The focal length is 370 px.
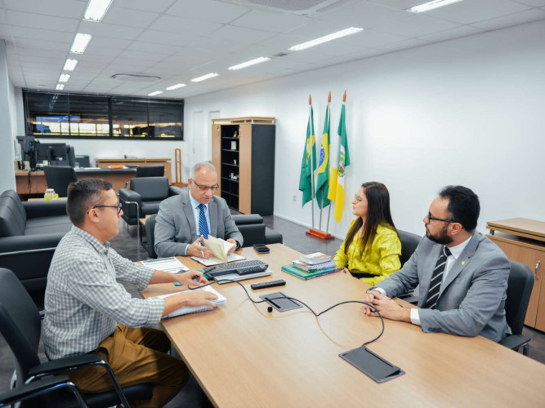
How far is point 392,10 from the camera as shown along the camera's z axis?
3.42 meters

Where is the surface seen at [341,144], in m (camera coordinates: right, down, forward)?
(1.05, -0.92, 5.72)

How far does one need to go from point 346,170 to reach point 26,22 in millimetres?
4594

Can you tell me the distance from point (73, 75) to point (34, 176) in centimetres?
226

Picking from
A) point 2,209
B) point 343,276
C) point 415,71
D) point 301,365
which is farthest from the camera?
point 415,71

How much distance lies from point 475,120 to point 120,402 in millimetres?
4288

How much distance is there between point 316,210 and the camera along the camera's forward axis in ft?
22.1

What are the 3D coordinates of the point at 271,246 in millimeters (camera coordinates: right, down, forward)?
(-7, 338, 2942)

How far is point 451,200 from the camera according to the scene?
1.87 m

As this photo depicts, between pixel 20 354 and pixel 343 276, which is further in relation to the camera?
pixel 343 276

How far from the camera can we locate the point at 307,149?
20.7ft

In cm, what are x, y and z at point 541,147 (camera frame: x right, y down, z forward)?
(260, -55, 366)

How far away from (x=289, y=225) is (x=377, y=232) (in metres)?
4.47

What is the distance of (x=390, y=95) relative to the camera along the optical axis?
517 cm

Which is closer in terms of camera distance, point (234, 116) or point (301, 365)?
point (301, 365)

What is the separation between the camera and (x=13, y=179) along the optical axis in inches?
215

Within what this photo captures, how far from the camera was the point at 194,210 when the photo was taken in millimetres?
2893

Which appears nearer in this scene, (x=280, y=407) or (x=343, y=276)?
(x=280, y=407)

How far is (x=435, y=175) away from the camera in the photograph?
15.3 feet

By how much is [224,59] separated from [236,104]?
11.0 ft

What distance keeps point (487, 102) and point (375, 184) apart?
2.33 meters

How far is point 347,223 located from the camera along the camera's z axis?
607cm

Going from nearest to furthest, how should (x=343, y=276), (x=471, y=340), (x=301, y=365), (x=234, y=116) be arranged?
(x=301, y=365), (x=471, y=340), (x=343, y=276), (x=234, y=116)
